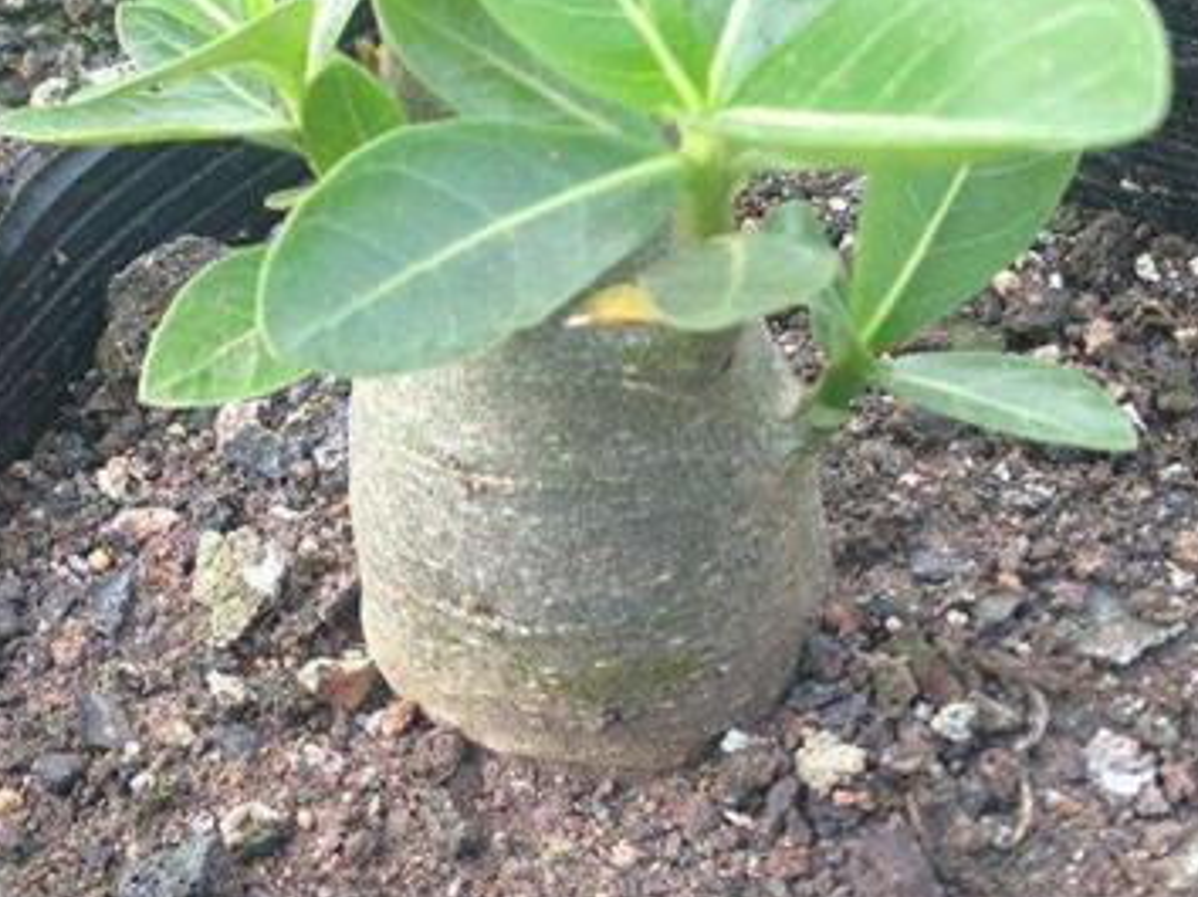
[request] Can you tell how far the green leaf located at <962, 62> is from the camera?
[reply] 47.0 cm
